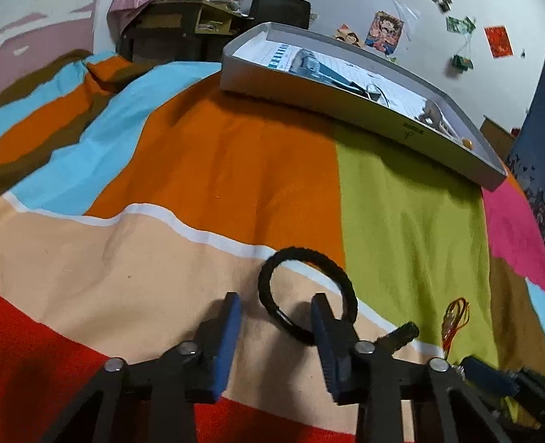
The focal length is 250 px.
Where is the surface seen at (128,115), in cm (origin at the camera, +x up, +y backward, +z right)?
(11.7, -22.7, -15.7)

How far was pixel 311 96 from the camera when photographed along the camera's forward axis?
19.3 cm

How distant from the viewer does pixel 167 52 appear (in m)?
0.83

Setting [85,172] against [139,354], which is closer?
[139,354]

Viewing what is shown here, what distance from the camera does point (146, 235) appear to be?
4.71 inches

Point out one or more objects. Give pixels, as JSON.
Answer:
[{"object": "black hair tie", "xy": [304, 258]}]

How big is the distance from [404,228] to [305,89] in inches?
5.57

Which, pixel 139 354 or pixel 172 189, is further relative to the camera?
pixel 172 189

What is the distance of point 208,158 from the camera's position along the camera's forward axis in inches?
6.58

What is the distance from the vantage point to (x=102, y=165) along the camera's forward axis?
18.5cm

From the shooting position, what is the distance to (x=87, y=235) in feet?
0.39

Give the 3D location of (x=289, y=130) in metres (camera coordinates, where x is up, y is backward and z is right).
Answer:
(0.075, -0.200, 0.014)

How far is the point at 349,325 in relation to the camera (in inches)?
3.58

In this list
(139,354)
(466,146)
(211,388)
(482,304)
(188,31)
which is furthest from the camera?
(188,31)

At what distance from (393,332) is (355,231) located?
7.3cm

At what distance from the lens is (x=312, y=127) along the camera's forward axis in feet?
0.68

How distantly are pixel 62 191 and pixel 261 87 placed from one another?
0.615 ft

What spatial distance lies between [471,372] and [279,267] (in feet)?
0.58
